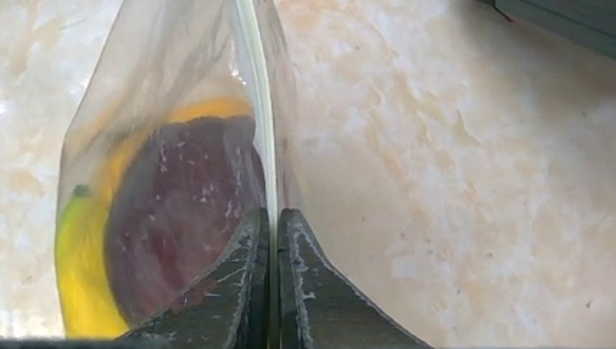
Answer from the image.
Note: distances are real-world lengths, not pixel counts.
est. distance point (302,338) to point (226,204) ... 12.3 cm
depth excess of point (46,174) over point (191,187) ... 15.0 cm
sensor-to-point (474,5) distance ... 44.4 cm
